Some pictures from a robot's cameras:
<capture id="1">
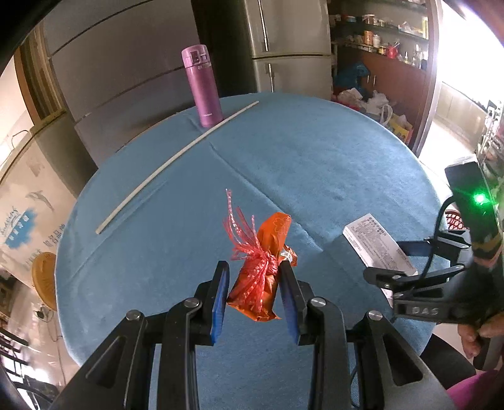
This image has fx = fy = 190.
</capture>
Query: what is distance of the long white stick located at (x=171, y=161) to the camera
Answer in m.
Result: 0.375 m
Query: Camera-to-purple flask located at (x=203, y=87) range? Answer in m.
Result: 0.373 m
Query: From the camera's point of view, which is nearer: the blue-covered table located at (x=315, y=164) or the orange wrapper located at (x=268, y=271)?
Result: the orange wrapper
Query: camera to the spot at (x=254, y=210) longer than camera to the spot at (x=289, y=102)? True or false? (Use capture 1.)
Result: false
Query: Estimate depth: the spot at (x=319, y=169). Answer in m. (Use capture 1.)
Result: 0.301 m
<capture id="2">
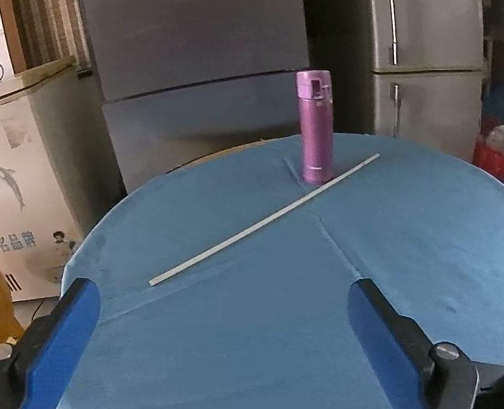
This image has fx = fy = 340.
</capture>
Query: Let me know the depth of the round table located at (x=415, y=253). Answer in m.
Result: 0.460 m
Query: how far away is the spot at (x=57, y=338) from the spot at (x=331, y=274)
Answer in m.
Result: 0.412 m
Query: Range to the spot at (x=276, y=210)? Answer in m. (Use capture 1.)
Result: 0.259 m
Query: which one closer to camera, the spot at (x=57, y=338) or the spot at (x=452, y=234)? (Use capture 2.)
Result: the spot at (x=57, y=338)
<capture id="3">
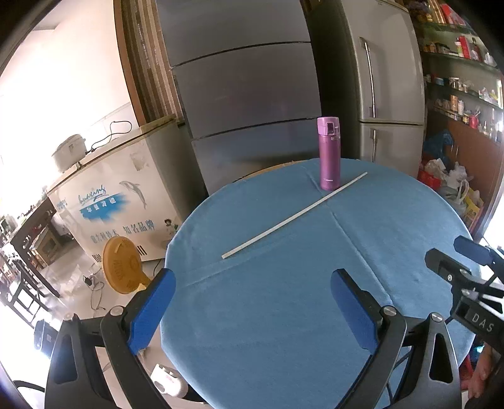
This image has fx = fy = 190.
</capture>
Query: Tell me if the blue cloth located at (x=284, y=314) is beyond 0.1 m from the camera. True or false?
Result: true
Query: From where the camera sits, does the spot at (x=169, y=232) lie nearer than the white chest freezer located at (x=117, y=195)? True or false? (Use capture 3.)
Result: false
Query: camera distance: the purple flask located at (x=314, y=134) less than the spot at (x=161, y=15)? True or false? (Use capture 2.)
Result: true
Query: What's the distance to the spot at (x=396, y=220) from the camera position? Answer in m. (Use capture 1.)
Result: 0.220 m
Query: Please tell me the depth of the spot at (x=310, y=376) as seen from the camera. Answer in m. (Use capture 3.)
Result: 0.193 m
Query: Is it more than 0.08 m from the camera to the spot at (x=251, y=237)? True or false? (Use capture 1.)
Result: true
